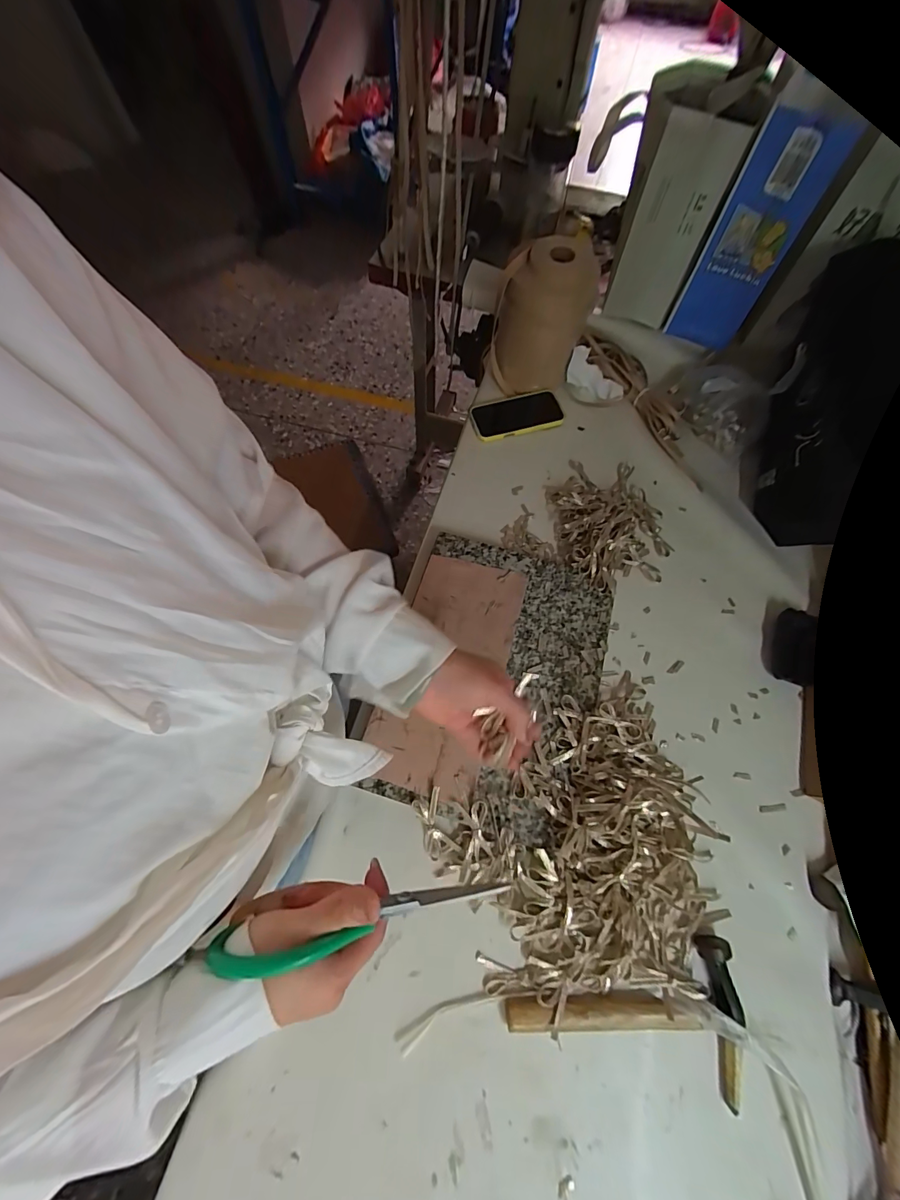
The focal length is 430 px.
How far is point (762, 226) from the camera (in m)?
0.619
